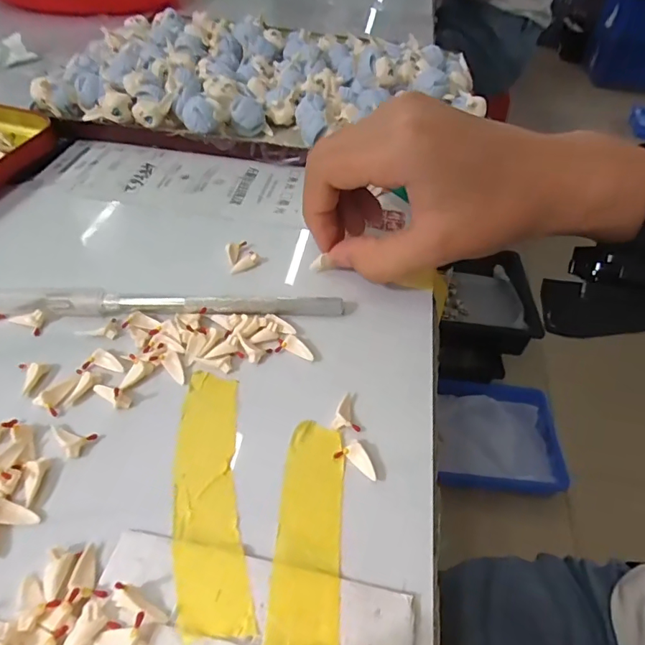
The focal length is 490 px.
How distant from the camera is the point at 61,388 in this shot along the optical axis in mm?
185

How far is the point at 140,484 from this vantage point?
6.46 inches

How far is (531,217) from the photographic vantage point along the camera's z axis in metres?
0.204

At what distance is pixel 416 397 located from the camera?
0.202m

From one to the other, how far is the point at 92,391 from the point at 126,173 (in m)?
0.165

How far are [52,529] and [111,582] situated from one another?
0.028 m

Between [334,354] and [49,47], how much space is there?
0.521 meters

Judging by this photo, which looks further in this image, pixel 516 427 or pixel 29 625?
pixel 516 427

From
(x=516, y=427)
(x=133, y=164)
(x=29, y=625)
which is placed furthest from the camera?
(x=516, y=427)

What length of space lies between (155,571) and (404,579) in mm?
74

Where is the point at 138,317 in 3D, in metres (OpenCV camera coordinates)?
(-0.079, -0.002, 0.212)

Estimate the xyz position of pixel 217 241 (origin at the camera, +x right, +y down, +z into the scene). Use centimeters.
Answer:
(-5.5, -4.3, 26.1)

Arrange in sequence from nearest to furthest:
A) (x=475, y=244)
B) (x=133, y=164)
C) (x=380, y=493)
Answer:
(x=380, y=493) < (x=475, y=244) < (x=133, y=164)

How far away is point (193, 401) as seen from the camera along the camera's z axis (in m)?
0.188

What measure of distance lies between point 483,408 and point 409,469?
985 mm

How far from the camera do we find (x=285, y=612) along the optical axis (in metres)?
0.137

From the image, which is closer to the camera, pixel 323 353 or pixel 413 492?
pixel 413 492

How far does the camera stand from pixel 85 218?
270 millimetres

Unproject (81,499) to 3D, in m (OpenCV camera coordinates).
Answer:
(-0.078, 0.057, 0.160)

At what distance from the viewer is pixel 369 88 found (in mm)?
339

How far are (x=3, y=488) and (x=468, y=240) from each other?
0.630 ft

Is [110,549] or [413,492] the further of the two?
[413,492]

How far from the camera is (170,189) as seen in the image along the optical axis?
29.5 centimetres
